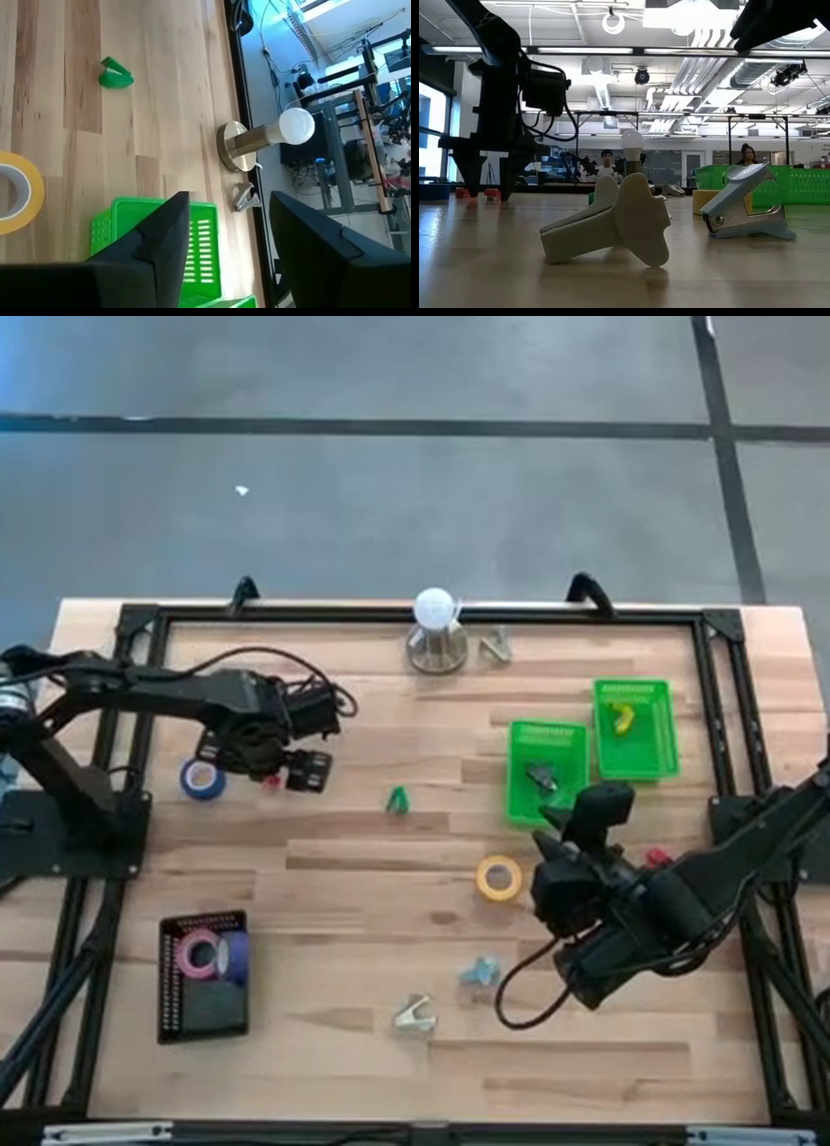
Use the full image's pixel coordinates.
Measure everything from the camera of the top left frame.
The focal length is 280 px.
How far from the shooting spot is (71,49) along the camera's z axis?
0.994ft

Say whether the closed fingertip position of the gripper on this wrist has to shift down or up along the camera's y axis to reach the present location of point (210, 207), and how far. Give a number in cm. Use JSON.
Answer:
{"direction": "down", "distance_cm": 4.8}

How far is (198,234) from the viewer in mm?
360

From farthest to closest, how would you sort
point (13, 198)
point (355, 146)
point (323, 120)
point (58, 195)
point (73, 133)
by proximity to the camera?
1. point (355, 146)
2. point (323, 120)
3. point (73, 133)
4. point (58, 195)
5. point (13, 198)

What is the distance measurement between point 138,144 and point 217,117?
0.200m

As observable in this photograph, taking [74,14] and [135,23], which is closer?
[74,14]

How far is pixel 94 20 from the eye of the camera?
13.24 inches

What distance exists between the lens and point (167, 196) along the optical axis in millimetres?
373

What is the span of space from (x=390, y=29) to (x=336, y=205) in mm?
2756

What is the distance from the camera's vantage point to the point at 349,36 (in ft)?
13.803

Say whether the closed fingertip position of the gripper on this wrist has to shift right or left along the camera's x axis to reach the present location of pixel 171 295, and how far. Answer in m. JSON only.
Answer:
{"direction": "left", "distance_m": 0.021}

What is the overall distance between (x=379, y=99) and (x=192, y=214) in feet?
11.488

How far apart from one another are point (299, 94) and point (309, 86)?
17.8cm

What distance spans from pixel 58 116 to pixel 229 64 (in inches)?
15.98

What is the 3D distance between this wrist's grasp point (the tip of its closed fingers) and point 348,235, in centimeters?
4.7

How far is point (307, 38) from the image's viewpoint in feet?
14.423

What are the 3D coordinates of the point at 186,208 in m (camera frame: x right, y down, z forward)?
(-0.006, 0.018, 0.091)

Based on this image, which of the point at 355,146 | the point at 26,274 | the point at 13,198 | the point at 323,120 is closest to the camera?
the point at 26,274

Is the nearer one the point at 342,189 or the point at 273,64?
the point at 342,189

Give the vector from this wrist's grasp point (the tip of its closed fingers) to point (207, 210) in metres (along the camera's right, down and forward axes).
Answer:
(-0.009, 0.054, 0.243)

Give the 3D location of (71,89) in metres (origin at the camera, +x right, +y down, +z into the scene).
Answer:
(-0.142, -0.068, 0.294)

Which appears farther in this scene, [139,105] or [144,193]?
[139,105]

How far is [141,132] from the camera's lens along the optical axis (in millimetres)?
360

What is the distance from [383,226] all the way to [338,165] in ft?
4.467

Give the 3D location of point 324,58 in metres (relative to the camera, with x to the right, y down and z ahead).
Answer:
(1.926, -1.552, 4.439)

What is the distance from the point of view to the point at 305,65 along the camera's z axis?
395.4 cm

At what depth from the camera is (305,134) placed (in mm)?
437
